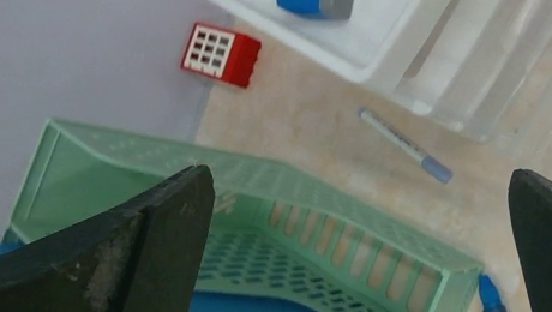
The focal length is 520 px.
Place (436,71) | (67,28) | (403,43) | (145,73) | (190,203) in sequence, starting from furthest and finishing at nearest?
(145,73) → (67,28) → (436,71) → (403,43) → (190,203)

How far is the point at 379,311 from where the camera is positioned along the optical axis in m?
0.494

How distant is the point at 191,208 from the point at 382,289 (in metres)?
0.410

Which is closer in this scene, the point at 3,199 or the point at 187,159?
the point at 187,159

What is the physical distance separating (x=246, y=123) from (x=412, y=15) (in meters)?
0.392

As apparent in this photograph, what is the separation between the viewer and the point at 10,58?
0.564m

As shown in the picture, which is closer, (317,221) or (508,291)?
(508,291)

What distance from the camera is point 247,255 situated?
52.8 cm

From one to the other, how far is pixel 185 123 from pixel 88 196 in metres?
0.288

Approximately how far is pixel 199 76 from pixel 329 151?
0.237 meters

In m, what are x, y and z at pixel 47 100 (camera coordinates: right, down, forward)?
(-0.246, -0.062, 0.605)

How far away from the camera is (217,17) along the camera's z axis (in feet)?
2.345

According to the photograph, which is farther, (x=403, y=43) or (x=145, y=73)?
(x=145, y=73)

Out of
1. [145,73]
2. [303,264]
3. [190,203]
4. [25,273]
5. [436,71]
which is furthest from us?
[145,73]

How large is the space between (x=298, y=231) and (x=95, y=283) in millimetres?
500

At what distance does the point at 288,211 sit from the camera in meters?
0.596

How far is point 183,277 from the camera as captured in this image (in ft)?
0.436

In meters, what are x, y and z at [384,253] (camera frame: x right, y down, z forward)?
(0.109, 0.097, 0.514)

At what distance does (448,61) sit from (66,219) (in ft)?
1.054

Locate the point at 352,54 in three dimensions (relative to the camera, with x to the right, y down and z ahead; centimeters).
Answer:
(4.8, -6.4, 32.1)

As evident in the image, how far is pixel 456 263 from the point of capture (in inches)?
16.42

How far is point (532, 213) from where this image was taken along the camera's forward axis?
12.2 cm

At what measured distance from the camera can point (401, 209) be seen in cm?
50.9
